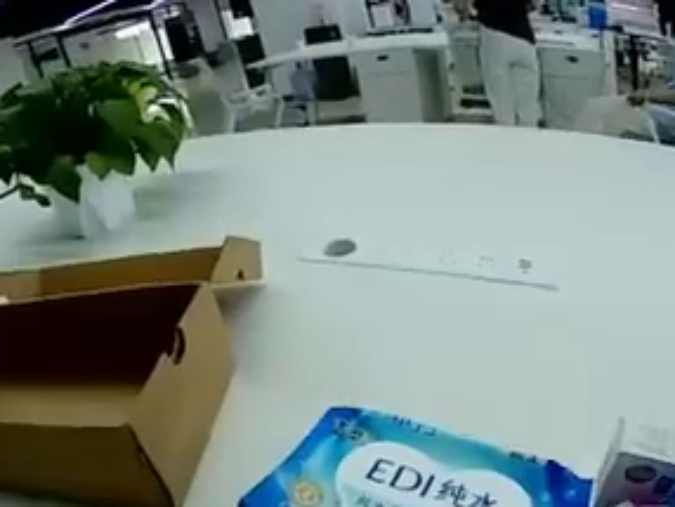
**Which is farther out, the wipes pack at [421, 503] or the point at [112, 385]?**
the point at [112, 385]

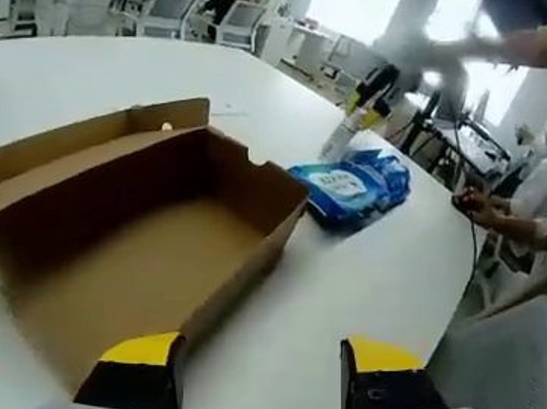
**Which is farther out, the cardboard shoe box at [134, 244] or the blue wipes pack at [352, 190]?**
the blue wipes pack

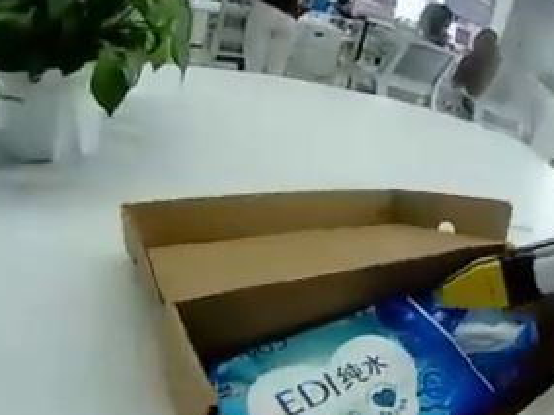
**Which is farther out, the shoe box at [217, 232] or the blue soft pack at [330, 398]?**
the shoe box

